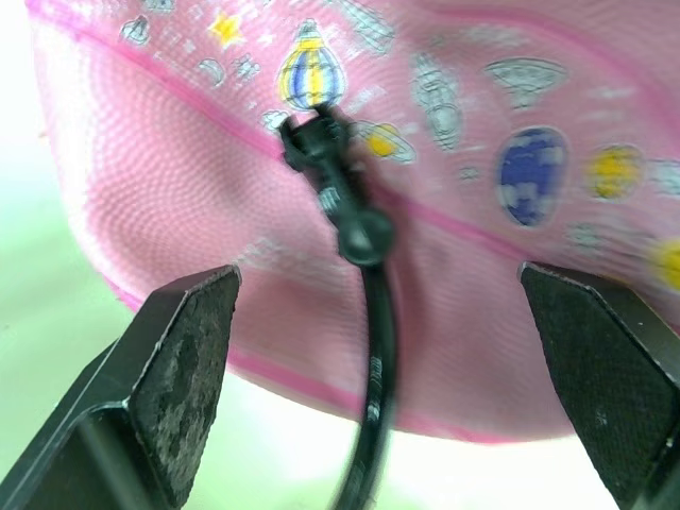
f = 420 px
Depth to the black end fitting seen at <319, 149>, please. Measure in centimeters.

9.6

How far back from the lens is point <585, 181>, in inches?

3.2

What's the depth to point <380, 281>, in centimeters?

9.8

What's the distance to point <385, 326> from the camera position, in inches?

3.8

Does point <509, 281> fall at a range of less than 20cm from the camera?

yes

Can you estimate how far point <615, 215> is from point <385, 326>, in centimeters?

5.2

